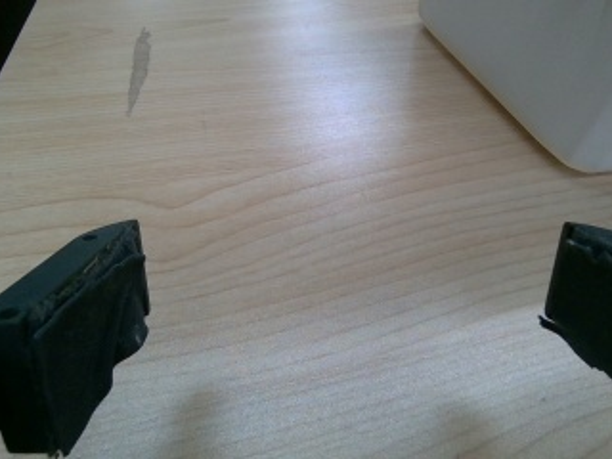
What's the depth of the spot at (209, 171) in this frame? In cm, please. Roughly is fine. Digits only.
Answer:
18
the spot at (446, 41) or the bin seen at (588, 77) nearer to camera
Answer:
bin seen at (588, 77)
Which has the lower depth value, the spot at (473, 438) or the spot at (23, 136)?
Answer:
spot at (473, 438)
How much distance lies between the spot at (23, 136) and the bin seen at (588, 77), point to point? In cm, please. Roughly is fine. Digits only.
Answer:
24
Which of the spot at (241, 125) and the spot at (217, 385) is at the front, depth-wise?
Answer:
spot at (217, 385)
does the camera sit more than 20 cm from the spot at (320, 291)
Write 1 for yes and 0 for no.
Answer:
0
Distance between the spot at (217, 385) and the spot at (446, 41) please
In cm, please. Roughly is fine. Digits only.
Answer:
22
